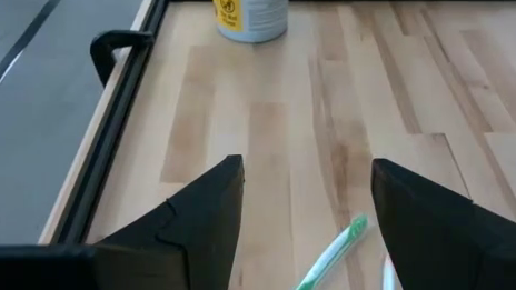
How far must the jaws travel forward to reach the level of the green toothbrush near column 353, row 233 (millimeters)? Looks like 165 millimetres.
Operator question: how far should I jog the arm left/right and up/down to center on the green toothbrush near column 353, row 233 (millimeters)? That's 58 millimetres to the right and 157 millimetres down.
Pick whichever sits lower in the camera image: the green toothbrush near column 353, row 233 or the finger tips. In the camera image, the green toothbrush near column 353, row 233 appears lower than the finger tips.
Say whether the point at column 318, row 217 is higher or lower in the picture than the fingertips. The point at column 318, row 217 is lower in the picture.
